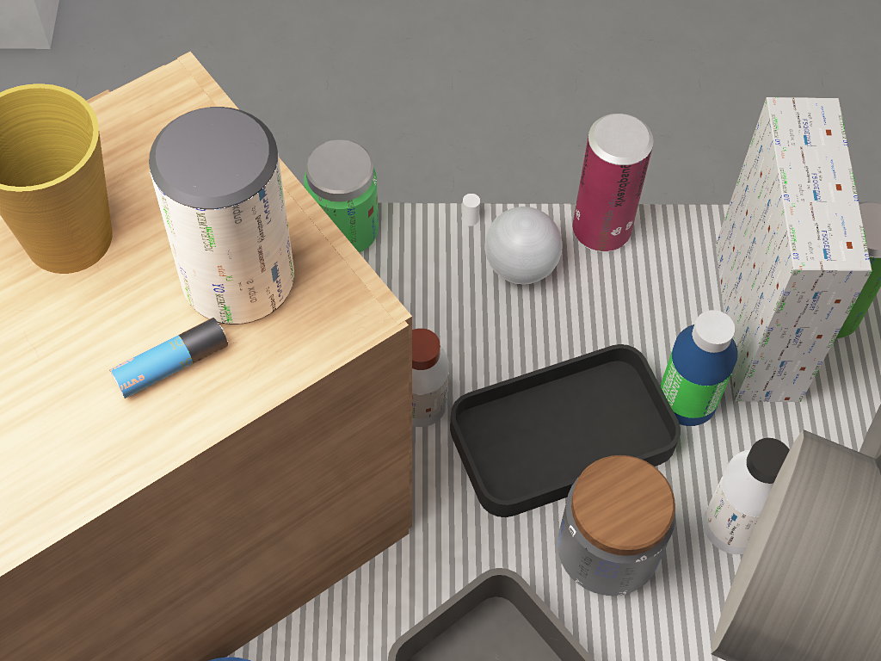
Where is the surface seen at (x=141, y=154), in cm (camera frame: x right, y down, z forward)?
(-18.7, -11.0, 83.9)

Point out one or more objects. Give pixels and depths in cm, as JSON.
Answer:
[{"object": "battery", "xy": [169, 357], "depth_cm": 74.7}]

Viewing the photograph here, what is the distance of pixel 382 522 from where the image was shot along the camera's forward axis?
3.279 ft

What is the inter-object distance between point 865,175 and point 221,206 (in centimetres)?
159.7

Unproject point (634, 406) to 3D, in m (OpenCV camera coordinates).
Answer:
(0.161, 0.063, 1.114)

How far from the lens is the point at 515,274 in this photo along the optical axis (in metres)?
1.137

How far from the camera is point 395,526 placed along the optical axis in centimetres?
102.3

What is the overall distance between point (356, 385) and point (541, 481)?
0.323 meters

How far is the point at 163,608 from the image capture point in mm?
863

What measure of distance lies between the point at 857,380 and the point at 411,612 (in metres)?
0.426

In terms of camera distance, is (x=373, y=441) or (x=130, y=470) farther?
(x=373, y=441)

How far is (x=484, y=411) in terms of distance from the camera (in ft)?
3.637

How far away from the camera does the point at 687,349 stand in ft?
3.398

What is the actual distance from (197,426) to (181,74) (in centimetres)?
25.7

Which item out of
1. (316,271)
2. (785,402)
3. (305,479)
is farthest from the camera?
(785,402)

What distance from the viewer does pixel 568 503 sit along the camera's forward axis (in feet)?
3.243

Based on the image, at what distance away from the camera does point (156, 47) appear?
2171 millimetres

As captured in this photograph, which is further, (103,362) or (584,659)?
(584,659)
